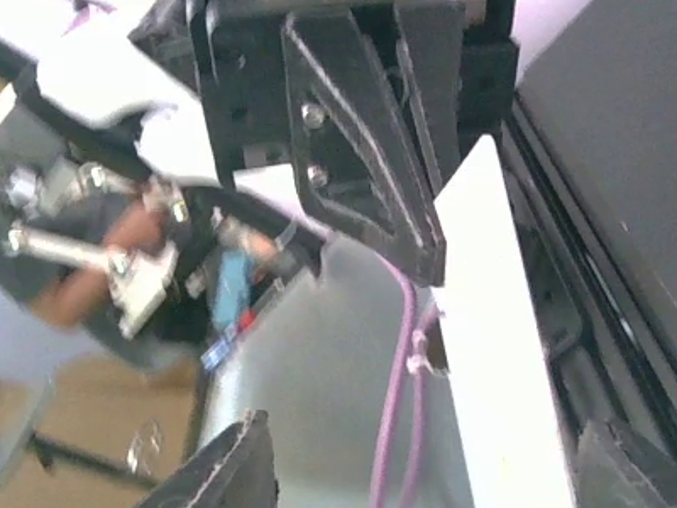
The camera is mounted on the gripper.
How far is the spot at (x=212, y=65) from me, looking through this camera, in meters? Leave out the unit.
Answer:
0.191
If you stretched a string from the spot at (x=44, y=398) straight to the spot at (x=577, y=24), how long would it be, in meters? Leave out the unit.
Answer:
2.520
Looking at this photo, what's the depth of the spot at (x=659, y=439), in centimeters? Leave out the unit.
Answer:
32.8
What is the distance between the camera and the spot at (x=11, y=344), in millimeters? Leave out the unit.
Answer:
2805
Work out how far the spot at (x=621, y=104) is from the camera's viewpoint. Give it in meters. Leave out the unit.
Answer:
0.492
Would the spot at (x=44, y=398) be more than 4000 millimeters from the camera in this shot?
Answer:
no
